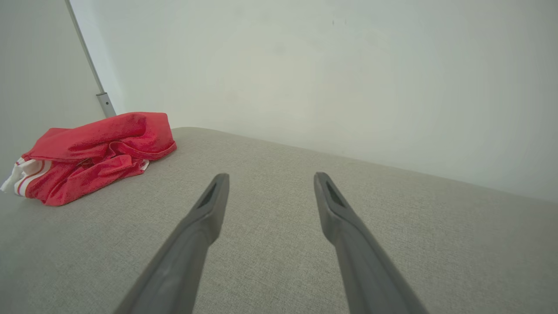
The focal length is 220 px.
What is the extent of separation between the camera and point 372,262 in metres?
0.065

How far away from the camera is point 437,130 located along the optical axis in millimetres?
461

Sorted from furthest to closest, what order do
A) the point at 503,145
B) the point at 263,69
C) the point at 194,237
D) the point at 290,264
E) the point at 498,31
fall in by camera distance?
the point at 263,69
the point at 503,145
the point at 498,31
the point at 290,264
the point at 194,237

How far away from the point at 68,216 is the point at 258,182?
11.51 inches

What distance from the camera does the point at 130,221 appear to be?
0.951 feet

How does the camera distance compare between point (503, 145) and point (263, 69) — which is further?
point (263, 69)

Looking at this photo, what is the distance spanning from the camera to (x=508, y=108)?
1.265 ft

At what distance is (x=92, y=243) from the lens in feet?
0.878

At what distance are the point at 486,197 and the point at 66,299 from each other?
556 mm

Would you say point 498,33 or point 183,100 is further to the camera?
point 183,100

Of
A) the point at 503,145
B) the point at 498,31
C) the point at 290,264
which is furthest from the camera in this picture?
the point at 503,145

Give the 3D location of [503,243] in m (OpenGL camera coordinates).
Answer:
(0.264, -0.102, -0.236)

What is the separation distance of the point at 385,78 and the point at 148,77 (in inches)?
32.68

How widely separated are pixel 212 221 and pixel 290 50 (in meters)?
0.542

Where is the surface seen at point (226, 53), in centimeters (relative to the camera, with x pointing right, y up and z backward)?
(-14.9, 29.9, -62.4)

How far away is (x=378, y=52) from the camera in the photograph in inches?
17.76

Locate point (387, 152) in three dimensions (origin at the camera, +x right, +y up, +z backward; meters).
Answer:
(0.275, 0.008, -0.534)

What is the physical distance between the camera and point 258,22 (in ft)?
1.783

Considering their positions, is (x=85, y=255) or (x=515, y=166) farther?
(x=515, y=166)

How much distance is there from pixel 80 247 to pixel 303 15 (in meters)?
0.585

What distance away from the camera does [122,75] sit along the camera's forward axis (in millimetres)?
892

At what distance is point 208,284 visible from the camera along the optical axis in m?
0.213

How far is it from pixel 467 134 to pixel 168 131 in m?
0.623
